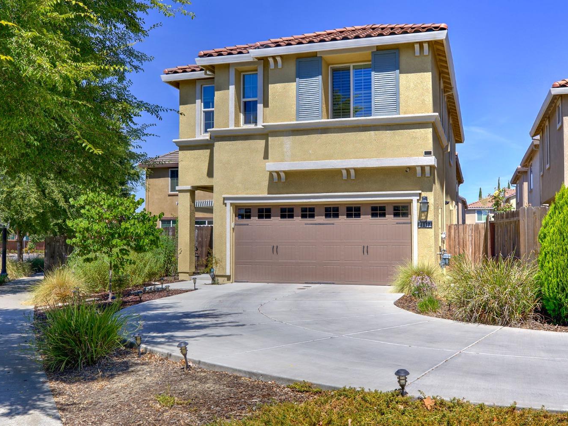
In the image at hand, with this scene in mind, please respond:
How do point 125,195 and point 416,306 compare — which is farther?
point 125,195

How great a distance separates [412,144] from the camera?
14623 millimetres

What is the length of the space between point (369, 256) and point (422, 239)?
164cm

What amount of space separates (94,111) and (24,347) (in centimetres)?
394

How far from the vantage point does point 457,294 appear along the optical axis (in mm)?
9599

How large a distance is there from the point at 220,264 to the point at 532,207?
970 centimetres

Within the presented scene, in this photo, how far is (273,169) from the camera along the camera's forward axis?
51.7 feet

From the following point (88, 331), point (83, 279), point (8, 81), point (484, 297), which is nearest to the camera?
point (8, 81)

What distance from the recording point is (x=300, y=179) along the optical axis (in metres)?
15.9

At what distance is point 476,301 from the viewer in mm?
9162

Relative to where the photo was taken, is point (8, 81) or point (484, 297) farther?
point (484, 297)

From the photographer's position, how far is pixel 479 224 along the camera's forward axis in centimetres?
1554

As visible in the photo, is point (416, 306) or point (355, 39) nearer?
point (416, 306)

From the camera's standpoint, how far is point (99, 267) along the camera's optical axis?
15.4 m

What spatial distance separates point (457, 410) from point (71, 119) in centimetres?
601

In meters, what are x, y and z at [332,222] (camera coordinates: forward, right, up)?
(15.71, 1.49, -0.30)

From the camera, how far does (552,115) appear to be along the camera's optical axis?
19.7m

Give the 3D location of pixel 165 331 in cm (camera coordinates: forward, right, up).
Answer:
(869, -199, -200)

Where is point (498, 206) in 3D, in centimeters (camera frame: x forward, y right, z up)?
(3308, 1371, 41)

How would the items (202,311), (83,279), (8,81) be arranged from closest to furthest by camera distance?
(8,81) → (202,311) → (83,279)

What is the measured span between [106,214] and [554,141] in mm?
16378

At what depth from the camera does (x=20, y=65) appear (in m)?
5.43

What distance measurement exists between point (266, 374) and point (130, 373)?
71.3 inches
